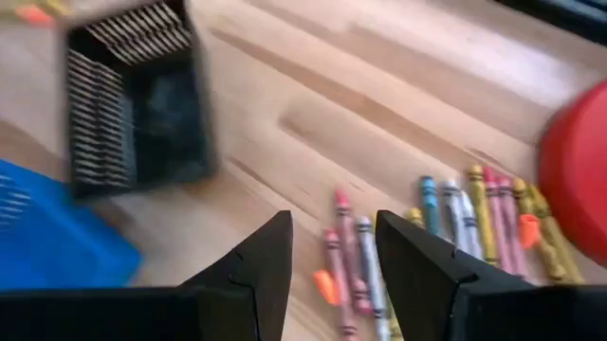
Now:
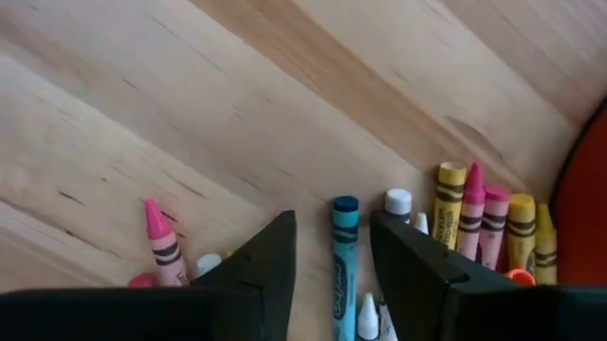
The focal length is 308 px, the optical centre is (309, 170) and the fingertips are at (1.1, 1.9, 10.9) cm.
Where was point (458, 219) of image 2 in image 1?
[484, 190]
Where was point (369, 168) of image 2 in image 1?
[434, 170]
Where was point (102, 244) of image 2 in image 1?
[310, 212]
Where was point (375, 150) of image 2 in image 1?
[436, 161]
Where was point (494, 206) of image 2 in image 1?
[501, 183]
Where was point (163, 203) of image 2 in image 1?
[342, 191]
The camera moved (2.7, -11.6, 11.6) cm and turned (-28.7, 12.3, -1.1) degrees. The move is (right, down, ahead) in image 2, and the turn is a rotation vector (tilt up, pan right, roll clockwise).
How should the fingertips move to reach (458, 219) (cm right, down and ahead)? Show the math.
In image 1: (484, 190)
Lens distortion: small
Corrected for the turn = (484, 190) rotated by (28.7, -12.3, 1.1) degrees = (417, 35)
Shift in y = 35 - 219 = -184 px
Pixels from centre = 35 - 170 = -135 px
Depth = (focal length · move down - pixels from centre · move ahead) / shift = (308 · (-11.6) - (-135) · 11.6) / (-184) = (-3572.8 - (-1566)) / (-184) = -2006.8 / (-184) = 10.9 cm
Right of the camera = (x - centre x) · depth / focal length = (458 - 309) · 10.9 / 308 = 5.3 cm
Down from the camera = (y - centre y) · depth / focal length = (219 - 170) · 10.9 / 308 = 1.7 cm
Offset = (right, down, depth) - fingertips = (5.3, 1.7, 10.9) - (1.1, 1.9, 10.9) = (4.2, -0.2, 0.0) cm
Between the fingers? maybe
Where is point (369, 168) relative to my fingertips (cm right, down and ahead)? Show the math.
In image 1: (434, 170)
Lens distortion: small
Corrected for the turn = (434, 170) rotated by (28.7, -12.3, 1.1) degrees = (374, 9)
Shift in y = 9 - 168 = -159 px
Pixels from centre = 9 - 170 = -161 px
Depth = (focal length · move down - pixels from centre · move ahead) / shift = (308 · (-11.6) - (-161) · 11.6) / (-159) = (-3572.8 - (-1867.6)) / (-159) = -1705.2 / (-159) = 10.7 cm
Right of the camera = (x - centre x) · depth / focal length = (369 - 309) · 10.7 / 308 = 2.1 cm
Down from the camera = (y - centre y) · depth / focal length = (168 - 170) · 10.7 / 308 = -0.1 cm
Offset = (right, down, depth) - fingertips = (2.1, -0.1, 10.7) - (1.1, 1.9, 10.9) = (1.0, -2.0, -0.2) cm
Between the fingers? no
